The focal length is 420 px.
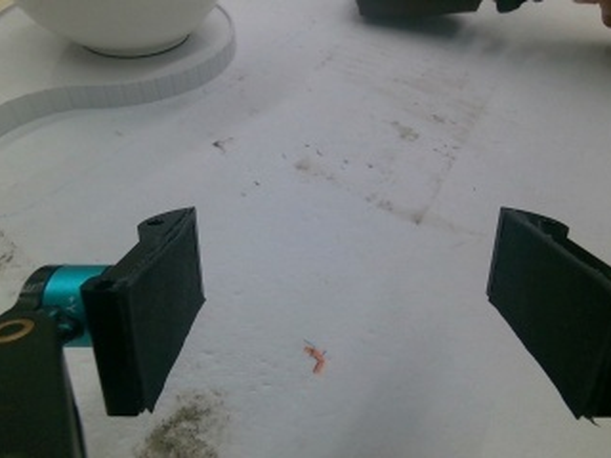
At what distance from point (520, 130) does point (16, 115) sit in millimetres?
310

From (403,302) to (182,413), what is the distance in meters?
0.098

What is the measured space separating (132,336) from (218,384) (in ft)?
0.302

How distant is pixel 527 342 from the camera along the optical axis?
0.091 meters

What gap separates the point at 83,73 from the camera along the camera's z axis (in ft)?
0.838

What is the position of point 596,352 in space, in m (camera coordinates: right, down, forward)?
(0.050, 0.021, 0.070)

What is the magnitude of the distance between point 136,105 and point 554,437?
27.1cm

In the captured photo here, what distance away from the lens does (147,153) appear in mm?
230

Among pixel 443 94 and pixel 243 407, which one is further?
pixel 443 94

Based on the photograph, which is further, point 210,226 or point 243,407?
point 210,226

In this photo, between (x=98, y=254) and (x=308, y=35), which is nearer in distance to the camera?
(x=98, y=254)

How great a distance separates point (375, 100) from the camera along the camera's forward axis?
0.931 feet

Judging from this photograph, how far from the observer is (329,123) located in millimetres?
263

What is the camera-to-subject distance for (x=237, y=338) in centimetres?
16.2

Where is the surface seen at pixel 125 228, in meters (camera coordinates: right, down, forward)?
(-0.084, 0.000, 0.194)

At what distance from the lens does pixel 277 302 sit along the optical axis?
0.571 feet

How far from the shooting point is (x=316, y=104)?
0.904ft

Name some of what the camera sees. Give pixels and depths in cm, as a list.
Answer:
- white bowl [119,23]: 23.6 cm
